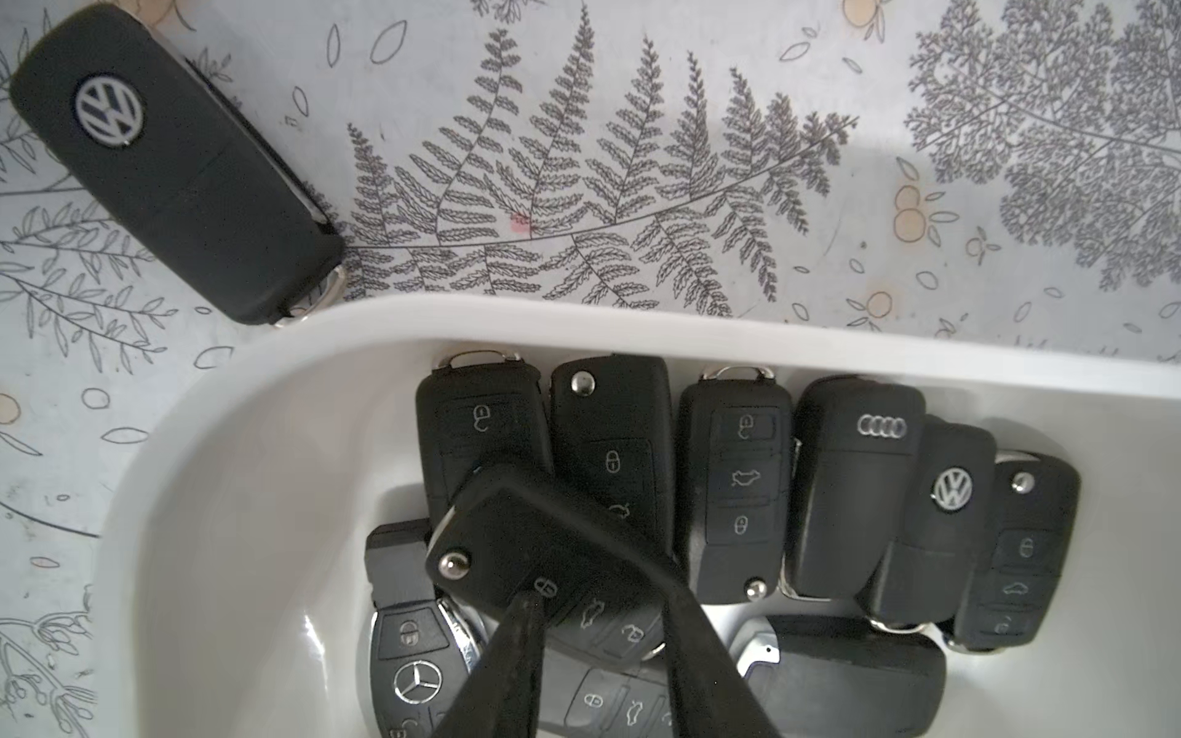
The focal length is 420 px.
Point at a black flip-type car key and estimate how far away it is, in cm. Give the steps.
Pixel: (858, 419)
Edge pixels: (793, 483), (904, 495)
Size in the image = sqrt((904 - 793)^2 + (495 - 483)^2) = 112 px
True size: about 3.3 cm
Distance = focal length * true size / size in the image = 420 * 3.3 / 112 = 12.4 cm
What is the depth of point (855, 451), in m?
0.115
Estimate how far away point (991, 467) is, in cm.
12.7
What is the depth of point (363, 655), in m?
0.118
